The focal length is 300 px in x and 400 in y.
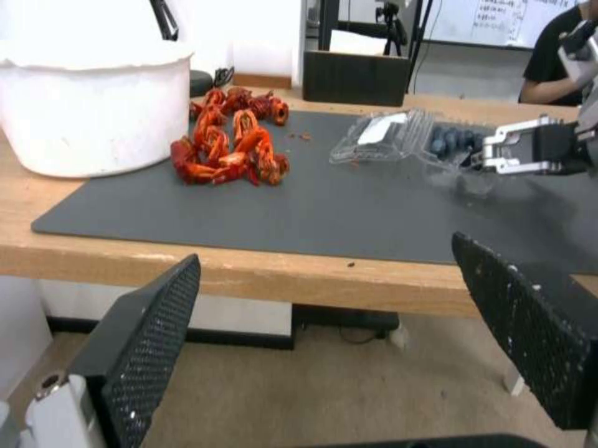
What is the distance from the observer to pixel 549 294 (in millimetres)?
74

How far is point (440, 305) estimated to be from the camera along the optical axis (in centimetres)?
22.8

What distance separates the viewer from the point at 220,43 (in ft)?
2.532

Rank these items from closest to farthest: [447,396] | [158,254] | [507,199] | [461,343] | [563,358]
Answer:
1. [563,358]
2. [158,254]
3. [507,199]
4. [447,396]
5. [461,343]

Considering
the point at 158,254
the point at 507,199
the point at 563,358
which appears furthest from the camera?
the point at 507,199

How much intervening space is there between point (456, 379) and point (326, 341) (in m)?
0.492

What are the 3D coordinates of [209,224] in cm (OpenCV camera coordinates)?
(-7.9, -0.1, 26.7)

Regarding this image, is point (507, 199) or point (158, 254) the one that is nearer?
point (158, 254)

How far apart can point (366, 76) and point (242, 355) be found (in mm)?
859

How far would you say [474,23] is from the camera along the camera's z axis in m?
2.397

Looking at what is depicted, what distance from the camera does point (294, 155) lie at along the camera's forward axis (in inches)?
15.92

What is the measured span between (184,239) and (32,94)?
17.8cm

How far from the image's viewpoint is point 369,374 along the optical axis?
110.7 centimetres

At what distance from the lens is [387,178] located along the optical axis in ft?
1.192

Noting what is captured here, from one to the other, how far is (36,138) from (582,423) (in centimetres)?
40.6

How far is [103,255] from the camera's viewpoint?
0.232m

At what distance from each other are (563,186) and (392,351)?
2.975 ft

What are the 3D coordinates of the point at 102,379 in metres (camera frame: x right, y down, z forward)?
(-0.045, 0.026, 0.068)

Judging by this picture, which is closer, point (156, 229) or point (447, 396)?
point (156, 229)

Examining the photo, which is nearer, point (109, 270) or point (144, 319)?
point (144, 319)

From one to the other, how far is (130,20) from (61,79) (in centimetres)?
60.3

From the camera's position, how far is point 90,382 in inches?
2.68

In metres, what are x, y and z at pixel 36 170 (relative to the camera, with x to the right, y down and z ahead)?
(-0.280, -0.045, 0.317)
